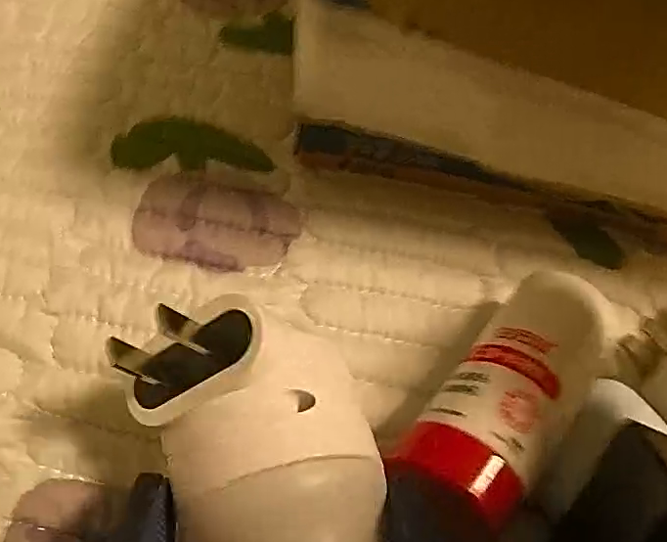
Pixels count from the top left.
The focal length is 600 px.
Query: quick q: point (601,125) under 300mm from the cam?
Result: Yes
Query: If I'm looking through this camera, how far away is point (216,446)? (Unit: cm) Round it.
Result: Maybe 10cm.
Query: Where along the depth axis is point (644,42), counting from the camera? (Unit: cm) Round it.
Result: 13cm or so.
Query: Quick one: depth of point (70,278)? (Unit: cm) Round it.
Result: It's roughly 16cm from the lens.
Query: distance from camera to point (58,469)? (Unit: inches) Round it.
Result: About 5in.
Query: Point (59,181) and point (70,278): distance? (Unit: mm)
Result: That's roughly 38mm.
